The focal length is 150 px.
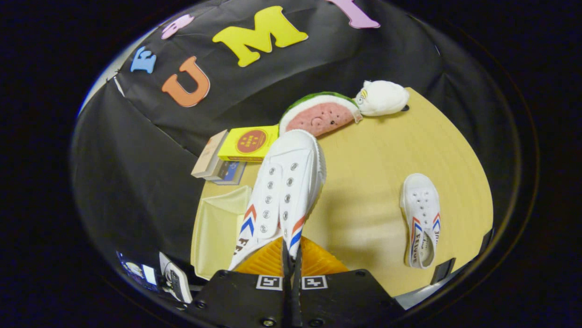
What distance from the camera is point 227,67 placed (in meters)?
0.546

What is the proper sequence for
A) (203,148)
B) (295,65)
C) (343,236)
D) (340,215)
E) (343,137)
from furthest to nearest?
1. (203,148)
2. (295,65)
3. (343,137)
4. (340,215)
5. (343,236)

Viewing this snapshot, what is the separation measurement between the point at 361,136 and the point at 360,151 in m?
0.068

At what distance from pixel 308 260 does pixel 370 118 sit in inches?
21.15

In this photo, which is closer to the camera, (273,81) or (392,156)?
(392,156)

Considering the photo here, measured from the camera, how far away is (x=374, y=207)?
0.298m

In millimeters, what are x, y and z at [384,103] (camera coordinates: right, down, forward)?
(284, -216, 361)

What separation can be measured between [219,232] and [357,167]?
451 mm

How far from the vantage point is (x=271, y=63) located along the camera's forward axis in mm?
542

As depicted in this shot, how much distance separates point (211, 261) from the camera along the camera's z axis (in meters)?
0.270

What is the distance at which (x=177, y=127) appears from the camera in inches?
31.07

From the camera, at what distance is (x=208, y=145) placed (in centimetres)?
74.1

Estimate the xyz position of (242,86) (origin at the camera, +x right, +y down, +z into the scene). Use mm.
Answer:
(-245, -449, 637)

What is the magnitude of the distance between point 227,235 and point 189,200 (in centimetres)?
72.4

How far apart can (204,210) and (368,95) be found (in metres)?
0.643

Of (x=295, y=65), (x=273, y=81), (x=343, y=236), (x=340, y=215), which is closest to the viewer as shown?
(x=343, y=236)

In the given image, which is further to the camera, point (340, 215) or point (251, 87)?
point (251, 87)

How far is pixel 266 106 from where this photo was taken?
2.387 ft

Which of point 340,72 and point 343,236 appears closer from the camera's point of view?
point 343,236

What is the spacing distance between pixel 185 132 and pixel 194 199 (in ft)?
1.795

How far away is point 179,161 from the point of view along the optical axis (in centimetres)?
86.0

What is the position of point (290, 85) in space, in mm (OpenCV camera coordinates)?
(-8, -429, 633)

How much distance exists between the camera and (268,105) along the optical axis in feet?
2.378
